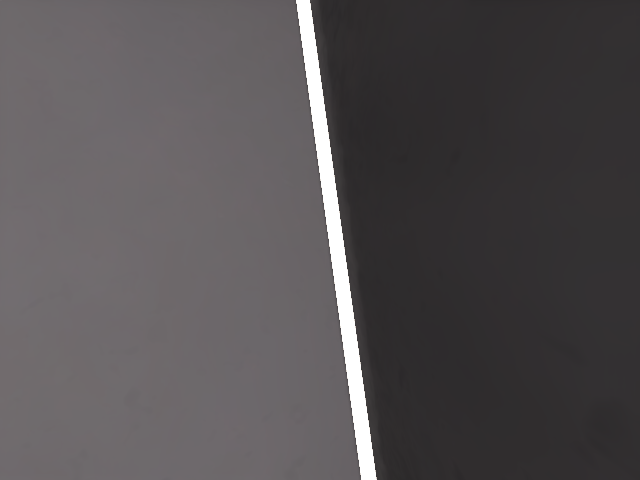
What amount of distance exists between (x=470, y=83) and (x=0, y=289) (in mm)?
699

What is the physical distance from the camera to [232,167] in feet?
1.608

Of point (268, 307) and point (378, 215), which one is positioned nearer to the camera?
point (378, 215)

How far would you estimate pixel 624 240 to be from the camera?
146 mm

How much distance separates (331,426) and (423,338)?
0.983 feet

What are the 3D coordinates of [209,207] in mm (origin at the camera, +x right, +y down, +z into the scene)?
(-210, -62, 474)

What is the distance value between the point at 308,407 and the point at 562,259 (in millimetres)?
481

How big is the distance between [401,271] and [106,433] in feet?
1.793

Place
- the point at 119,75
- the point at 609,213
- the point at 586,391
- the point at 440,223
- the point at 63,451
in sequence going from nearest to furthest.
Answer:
1. the point at 609,213
2. the point at 586,391
3. the point at 440,223
4. the point at 63,451
5. the point at 119,75

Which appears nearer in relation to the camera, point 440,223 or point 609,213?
point 609,213

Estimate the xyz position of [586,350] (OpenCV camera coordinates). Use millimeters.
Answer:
(181, 75, 169)

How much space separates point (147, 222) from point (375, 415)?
614 millimetres

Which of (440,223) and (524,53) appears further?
(440,223)

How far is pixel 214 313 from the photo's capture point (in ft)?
1.513

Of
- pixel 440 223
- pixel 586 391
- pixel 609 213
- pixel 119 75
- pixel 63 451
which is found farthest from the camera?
pixel 119 75

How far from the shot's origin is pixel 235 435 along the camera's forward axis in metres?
0.453

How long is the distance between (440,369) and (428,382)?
0.044 meters

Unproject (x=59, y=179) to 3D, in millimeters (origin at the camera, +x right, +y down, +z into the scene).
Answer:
(-441, -102, 422)

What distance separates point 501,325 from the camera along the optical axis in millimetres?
229

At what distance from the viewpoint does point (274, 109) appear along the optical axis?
51.9 cm

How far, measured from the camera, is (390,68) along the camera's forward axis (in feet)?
1.142

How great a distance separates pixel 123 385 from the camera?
420 mm

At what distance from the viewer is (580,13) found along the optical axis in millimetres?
153
